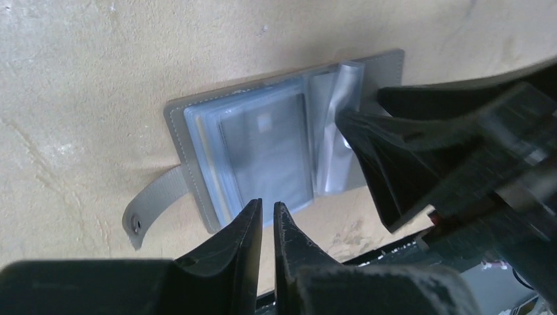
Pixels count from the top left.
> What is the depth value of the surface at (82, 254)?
The surface at (82, 254) sits 18.3cm from the camera.
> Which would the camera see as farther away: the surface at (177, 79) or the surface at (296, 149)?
Of the surface at (177, 79) and the surface at (296, 149), the one sitting further away is the surface at (296, 149).
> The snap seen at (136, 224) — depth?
From the viewpoint of this photo, the snap seen at (136, 224) is 17.6cm away.
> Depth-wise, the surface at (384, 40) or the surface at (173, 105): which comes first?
Comparing how far the surface at (384, 40) and the surface at (173, 105) are from the camera, the nearer is the surface at (173, 105).
